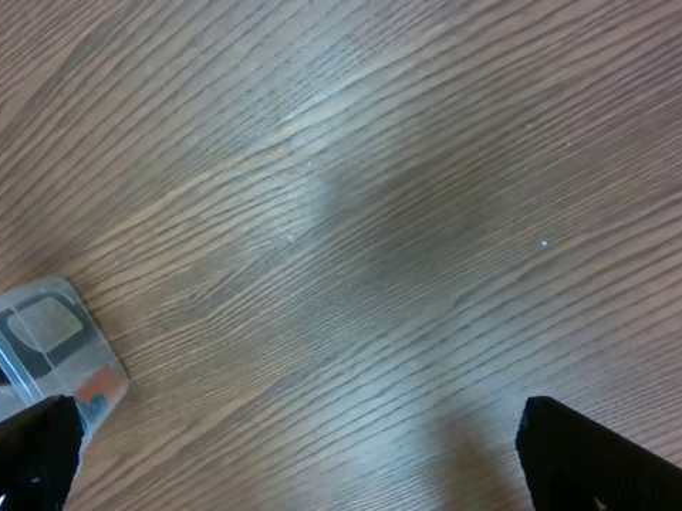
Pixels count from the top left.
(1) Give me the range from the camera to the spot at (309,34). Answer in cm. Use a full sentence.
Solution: The spot at (309,34) lies at roughly 29.3cm from the camera.
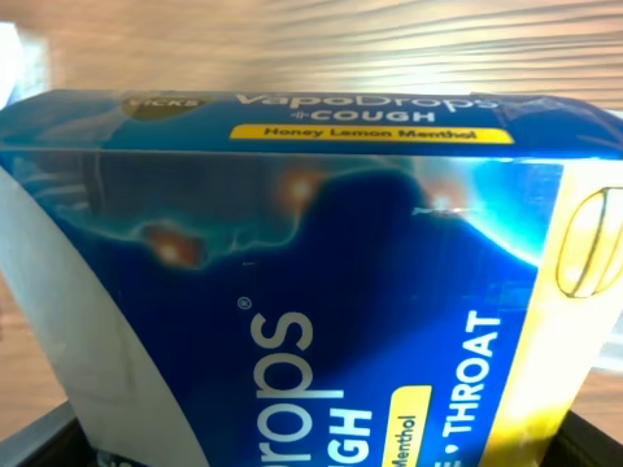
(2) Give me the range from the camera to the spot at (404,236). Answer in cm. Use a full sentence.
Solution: The spot at (404,236) lies at roughly 4.7cm from the camera.
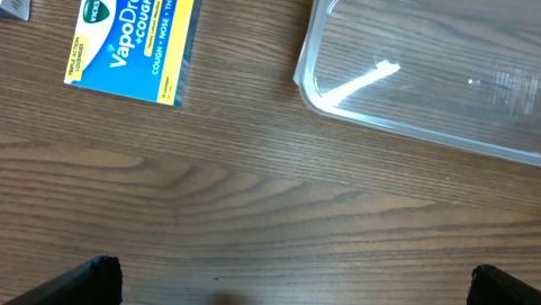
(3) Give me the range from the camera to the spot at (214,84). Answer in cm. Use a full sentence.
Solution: The spot at (214,84) lies at roughly 30.7cm from the camera.
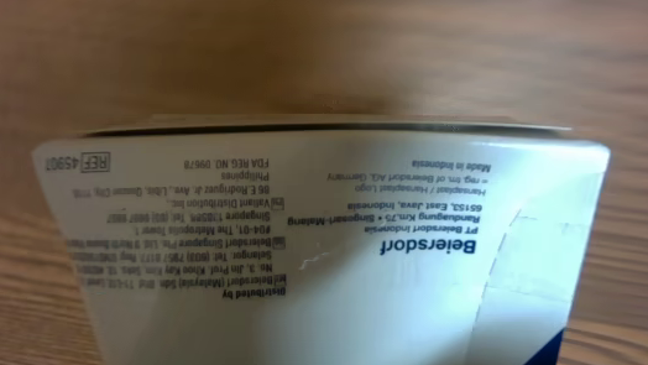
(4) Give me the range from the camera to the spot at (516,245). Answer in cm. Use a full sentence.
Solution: The spot at (516,245) lies at roughly 6.1cm from the camera.
